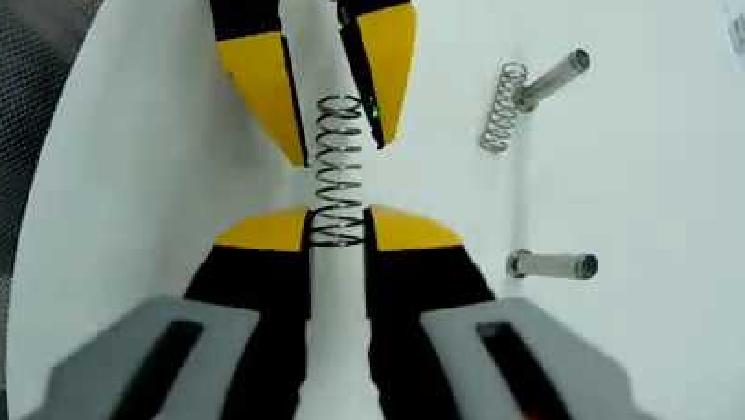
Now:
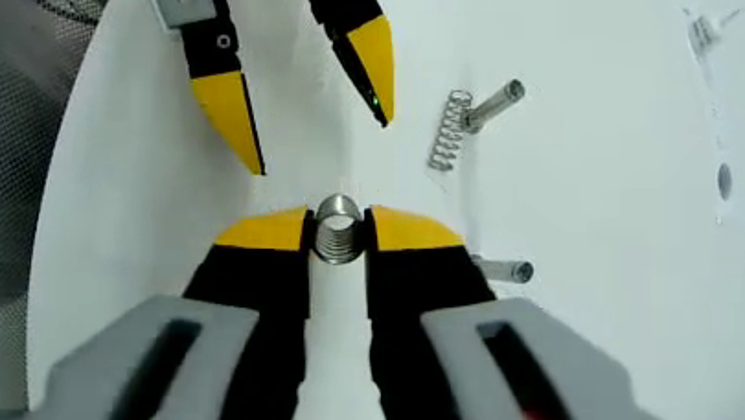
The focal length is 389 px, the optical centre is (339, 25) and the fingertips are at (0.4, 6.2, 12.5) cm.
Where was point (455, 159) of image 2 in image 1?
[509, 139]
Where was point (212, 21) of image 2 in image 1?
out of view
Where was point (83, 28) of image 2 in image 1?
out of view
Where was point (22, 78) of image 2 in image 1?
[29, 27]
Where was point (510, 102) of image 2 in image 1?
[571, 76]
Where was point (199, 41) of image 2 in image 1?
out of view
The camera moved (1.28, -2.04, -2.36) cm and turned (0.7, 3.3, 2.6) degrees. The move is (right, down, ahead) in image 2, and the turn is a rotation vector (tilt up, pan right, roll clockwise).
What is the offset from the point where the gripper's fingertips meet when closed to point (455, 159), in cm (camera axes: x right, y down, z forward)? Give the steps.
In image 1: (509, 139)
Lens distortion: too large to triangulate
Depth by eye ≈ 22.1 cm
Right of the camera ≈ 7.1 cm
Down from the camera ≈ 8.2 cm
Offset = (right, down, depth) − fingertips = (7.1, 8.2, 22.1) − (0.4, 6.2, 12.5) = (6.7, 2.0, 9.6) cm
Would closing now pinch that exact spot? no
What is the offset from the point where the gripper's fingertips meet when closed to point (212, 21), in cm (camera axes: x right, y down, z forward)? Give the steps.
In image 1: out of view, so can't triangulate
Depth by eye ≈ 14.8 cm
Right of the camera ≈ -5.0 cm
Down from the camera ≈ -0.2 cm
Offset = (right, down, depth) − fingertips = (-5.0, -0.2, 14.8) − (0.4, 6.2, 12.5) = (-5.4, -6.4, 2.3) cm
Would closing now pinch that exact spot? no
